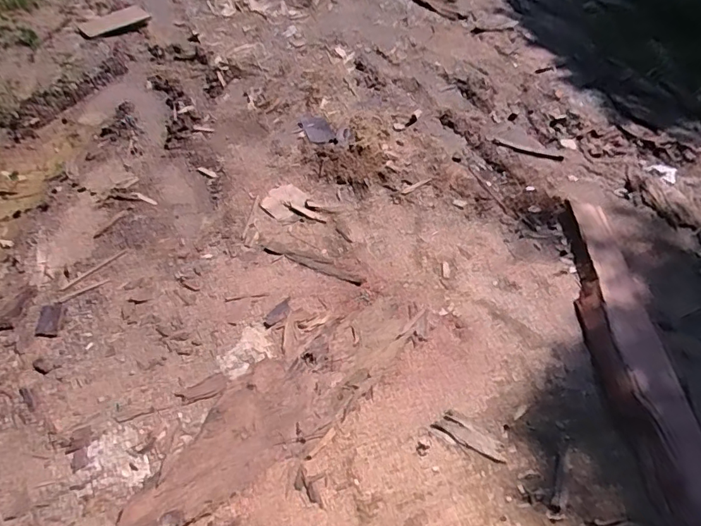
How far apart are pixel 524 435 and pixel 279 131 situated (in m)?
1.87

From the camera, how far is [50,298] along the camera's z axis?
1.62 m

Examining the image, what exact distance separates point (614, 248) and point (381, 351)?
1258mm

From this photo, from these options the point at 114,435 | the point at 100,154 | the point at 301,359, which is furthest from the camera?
the point at 100,154

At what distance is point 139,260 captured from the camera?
1795mm

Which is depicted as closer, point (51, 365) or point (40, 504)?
point (40, 504)

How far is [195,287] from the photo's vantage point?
1767 millimetres

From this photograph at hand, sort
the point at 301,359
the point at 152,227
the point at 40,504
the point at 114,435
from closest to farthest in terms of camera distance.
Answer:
the point at 40,504 < the point at 114,435 < the point at 301,359 < the point at 152,227

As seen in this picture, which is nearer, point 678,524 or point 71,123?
point 678,524

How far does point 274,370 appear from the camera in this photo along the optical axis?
1586 mm

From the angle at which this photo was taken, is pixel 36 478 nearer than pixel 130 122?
Yes

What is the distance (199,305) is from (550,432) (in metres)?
1.30

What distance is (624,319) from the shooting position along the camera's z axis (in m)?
1.95

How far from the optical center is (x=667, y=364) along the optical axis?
184.5 centimetres

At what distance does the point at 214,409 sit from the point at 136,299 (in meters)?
0.53

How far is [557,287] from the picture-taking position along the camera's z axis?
6.820 feet

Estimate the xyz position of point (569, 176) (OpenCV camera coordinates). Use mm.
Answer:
(1179, -472, 2661)

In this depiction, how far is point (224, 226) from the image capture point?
1.99 metres

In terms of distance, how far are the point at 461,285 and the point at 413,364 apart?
1.552ft

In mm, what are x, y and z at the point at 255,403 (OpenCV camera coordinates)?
(-305, 449, 1489)

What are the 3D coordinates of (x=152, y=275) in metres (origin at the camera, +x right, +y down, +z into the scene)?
(-0.759, 0.047, 1.748)

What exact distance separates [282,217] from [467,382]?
102.3cm

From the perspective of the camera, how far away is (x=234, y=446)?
1372 mm
